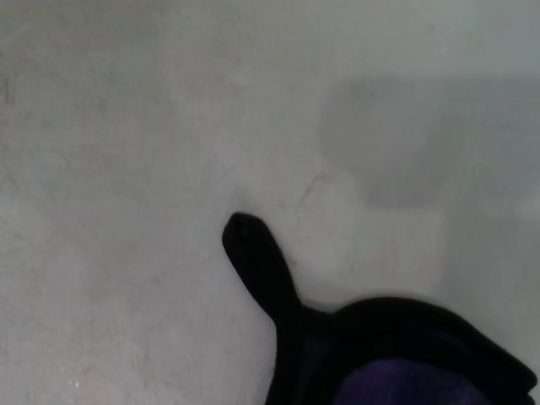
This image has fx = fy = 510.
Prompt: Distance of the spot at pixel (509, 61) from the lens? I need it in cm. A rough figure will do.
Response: 20cm

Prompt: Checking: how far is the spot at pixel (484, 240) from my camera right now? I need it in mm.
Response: 193mm

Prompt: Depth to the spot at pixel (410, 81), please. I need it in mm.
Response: 197mm

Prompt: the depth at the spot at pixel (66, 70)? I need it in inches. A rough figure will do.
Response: 7in

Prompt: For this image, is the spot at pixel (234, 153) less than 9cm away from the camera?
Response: no

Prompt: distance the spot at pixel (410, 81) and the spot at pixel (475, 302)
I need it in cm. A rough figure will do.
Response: 9cm

